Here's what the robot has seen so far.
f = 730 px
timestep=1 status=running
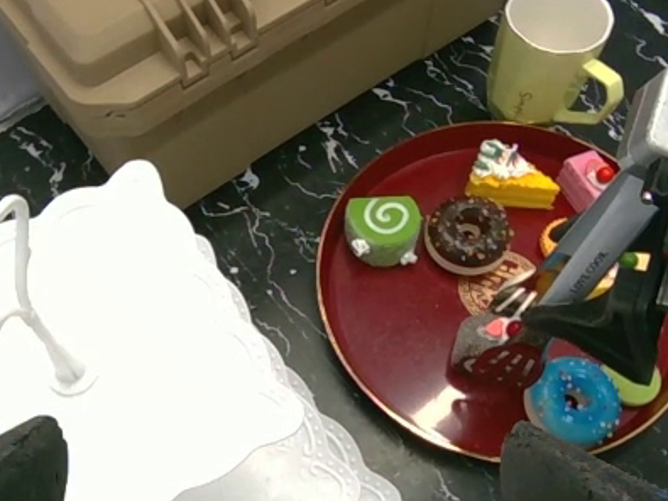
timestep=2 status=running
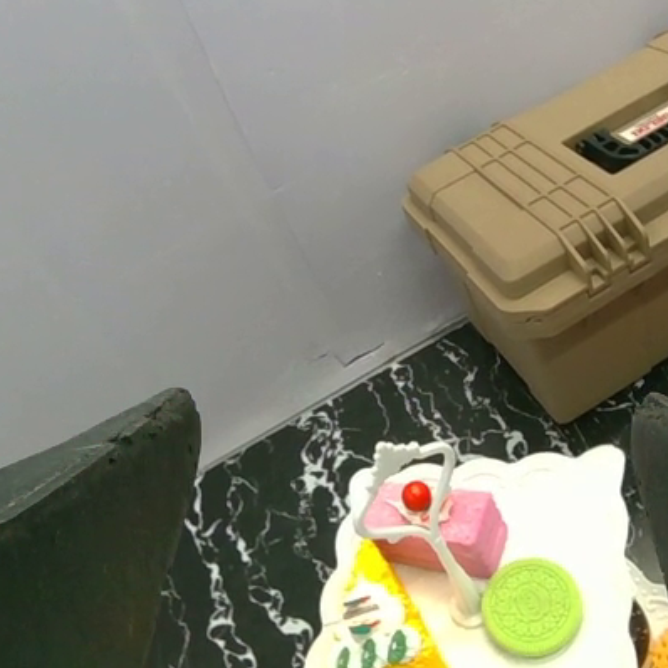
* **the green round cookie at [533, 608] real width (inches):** 1.7
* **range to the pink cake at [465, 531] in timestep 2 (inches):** 12.7
